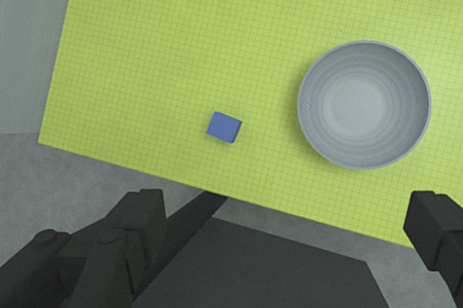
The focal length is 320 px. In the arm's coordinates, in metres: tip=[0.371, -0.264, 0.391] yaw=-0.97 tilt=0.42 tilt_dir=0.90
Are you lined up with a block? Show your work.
Block: pixel (223, 127)
Spot straight below the gripper: (293, 144)
Offset right in the image ≈ -0.085 m
Offset up in the image ≈ 0.022 m
Image right, in the arm's axes = (cos(yaw), sin(yaw)) = (cos(-0.97), sin(-0.97)) = (0.565, -0.825)
Image up, in the arm's axes = (-sin(yaw), cos(yaw)) = (0.825, 0.565)
Move = offset right × image right + offset up × image up = -0.085 × (0.565, -0.825) + 0.022 × (0.825, 0.565) = (-0.030, 0.083) m
New position = tip + move = (0.371, -0.264) + (-0.030, 0.083) = (0.341, -0.181) m
Length of the move = √((-0.030)² + 0.083²) = 0.088 m
Lined up (within 0.02 m)? 0.088 ≥ 0.02, so no
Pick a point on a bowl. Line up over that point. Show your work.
Bowl: pixel (364, 104)
Spot straight below the gripper: (293, 144)
Offset right in the image ≈ 0.086 m
Offset up in the image ≈ 0.051 m
Image right, in the arm's axes = (cos(yaw), sin(yaw)) = (cos(-0.97), sin(-0.97)) = (0.565, -0.825)
Image up, in the arm's axes = (-sin(yaw), cos(yaw)) = (0.825, 0.565)
Move = offset right × image right + offset up × image up = 0.086 × (0.565, -0.825) + 0.051 × (0.825, 0.565) = (0.091, -0.042) m
New position = tip + move = (0.371, -0.264) + (0.091, -0.042) = (0.462, -0.306) m
Length of the move = √(0.091² + (-0.042)²) = 0.100 m
Lined up already (within 0.02 m)? 0.100 ≥ 0.02, so no
